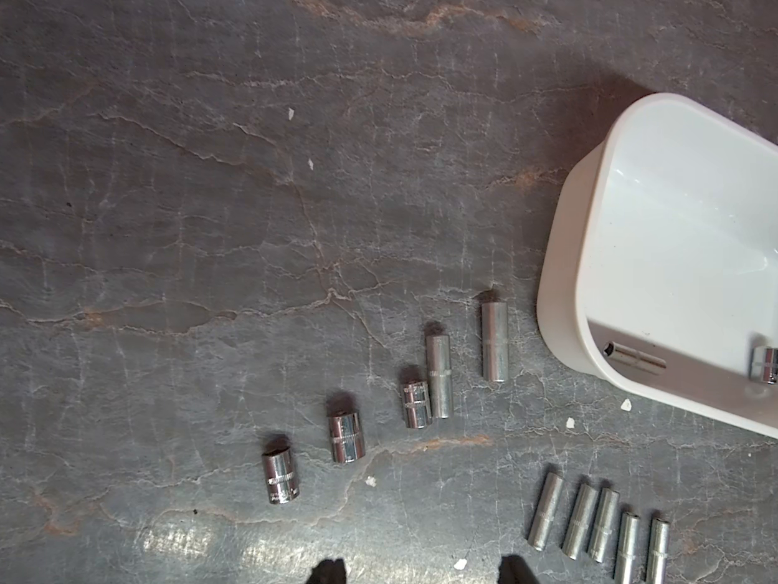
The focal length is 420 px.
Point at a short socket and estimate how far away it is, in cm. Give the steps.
Position in the image: (276, 460)
Edge pixels: (276, 450), (286, 503)
Size in the image = √((286 - 276)² + (503 - 450)²) = 54 px
Real size ≈ 2.8 cm
Depth = focal length · real size / size in the image = 420 · 2.8 / 54 = 21.8 cm
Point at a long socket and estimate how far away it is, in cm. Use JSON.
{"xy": [583, 505], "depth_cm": 28.8}
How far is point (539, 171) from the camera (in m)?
0.291
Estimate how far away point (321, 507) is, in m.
0.249
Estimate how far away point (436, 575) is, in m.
0.267
